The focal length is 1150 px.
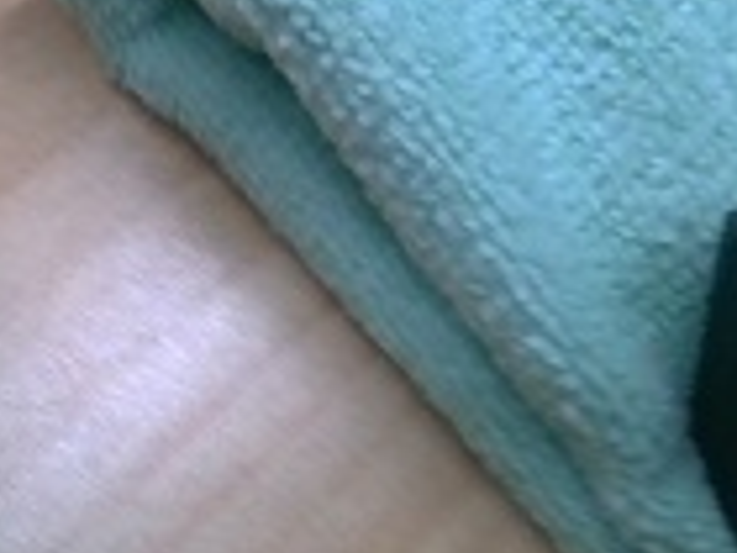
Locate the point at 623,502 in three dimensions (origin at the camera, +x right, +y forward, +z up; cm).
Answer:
(2.0, 9.5, -1.8)

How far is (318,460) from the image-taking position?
10.7 centimetres

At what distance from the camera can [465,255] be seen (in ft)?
0.306

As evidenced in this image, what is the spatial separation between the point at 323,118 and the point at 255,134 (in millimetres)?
21

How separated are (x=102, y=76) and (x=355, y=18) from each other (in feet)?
0.120

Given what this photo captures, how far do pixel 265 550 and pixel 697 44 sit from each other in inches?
2.30

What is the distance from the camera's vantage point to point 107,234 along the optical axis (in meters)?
0.112

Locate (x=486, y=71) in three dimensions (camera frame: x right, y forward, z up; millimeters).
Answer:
(9, 97, 17)

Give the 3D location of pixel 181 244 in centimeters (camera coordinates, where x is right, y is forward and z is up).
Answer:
(-1.9, 11.3, 0.3)

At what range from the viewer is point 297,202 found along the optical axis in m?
0.114

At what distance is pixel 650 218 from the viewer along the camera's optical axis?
3.83 inches

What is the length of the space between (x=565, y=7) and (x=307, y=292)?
0.036m

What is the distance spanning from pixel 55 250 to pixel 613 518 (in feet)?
0.188

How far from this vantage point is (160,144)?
0.383 ft

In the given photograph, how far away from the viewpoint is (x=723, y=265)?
0.092 metres

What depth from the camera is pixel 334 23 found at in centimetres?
9.4

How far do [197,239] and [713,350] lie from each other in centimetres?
4.9

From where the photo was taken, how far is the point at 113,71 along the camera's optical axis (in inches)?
4.67

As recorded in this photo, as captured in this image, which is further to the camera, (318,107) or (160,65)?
(160,65)

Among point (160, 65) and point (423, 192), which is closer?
point (423, 192)
